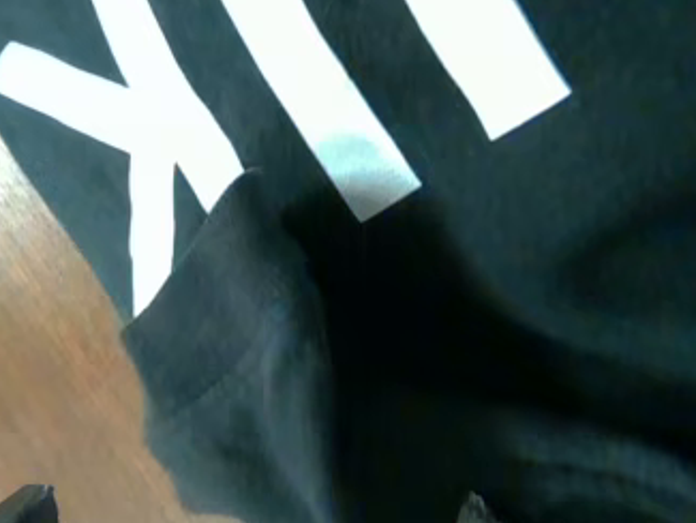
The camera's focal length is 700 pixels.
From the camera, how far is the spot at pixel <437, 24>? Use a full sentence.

The range from the camera to the spot at pixel <437, 24> is 114 mm.

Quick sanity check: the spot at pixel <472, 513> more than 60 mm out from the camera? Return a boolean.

true

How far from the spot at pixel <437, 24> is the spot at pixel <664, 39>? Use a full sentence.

In the real scene, the spot at pixel <664, 39> and the spot at pixel <437, 24> are separated by 33 mm, point to point.

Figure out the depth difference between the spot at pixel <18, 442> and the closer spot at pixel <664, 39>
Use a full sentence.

Relative to the camera, the spot at pixel <18, 442> is deeper than the spot at pixel <664, 39> by 148 mm.

